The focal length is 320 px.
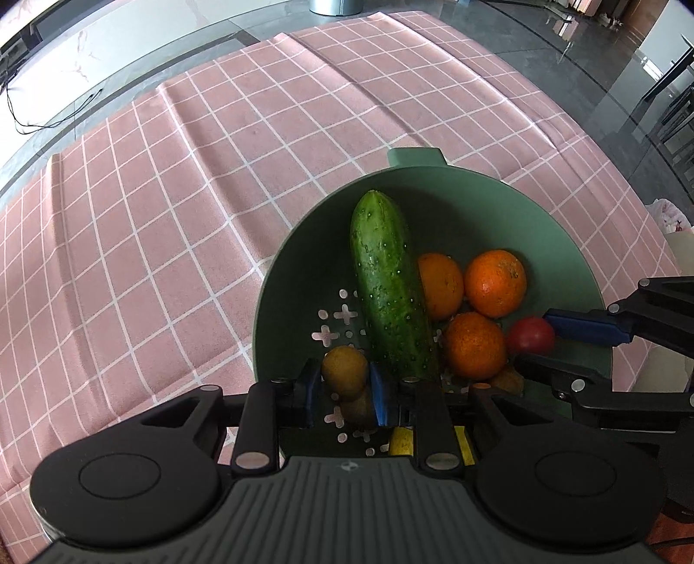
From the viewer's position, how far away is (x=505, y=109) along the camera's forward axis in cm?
30.7

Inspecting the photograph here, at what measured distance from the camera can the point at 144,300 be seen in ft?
0.686

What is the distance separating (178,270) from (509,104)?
393 millimetres

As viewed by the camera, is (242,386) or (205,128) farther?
(205,128)

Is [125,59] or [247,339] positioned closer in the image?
[247,339]

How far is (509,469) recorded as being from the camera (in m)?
0.053

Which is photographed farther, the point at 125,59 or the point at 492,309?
the point at 125,59

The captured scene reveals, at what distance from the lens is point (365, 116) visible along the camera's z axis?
27.9cm

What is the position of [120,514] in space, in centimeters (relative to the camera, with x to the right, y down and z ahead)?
(-3.9, 3.9, 3.5)

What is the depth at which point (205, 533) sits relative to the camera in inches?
1.44

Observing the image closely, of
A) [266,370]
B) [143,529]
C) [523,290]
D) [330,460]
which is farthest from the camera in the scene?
[523,290]

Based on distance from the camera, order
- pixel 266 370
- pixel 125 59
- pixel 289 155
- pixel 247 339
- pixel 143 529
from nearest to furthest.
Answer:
1. pixel 143 529
2. pixel 266 370
3. pixel 247 339
4. pixel 289 155
5. pixel 125 59

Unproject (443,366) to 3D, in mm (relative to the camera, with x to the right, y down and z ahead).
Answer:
(60, 49, 195)

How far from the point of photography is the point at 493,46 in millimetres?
1076

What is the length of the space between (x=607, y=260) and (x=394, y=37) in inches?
15.10

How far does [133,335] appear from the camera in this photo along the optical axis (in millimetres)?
200

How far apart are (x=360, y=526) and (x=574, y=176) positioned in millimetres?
382

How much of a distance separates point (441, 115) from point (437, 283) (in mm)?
206

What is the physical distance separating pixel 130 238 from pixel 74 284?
0.228 ft

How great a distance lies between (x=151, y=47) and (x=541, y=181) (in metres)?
1.521

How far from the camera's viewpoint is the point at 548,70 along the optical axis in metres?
1.081

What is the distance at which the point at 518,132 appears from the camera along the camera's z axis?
29.5cm

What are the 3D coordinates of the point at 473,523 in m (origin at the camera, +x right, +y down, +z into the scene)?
(0.021, 0.039, 0.041)
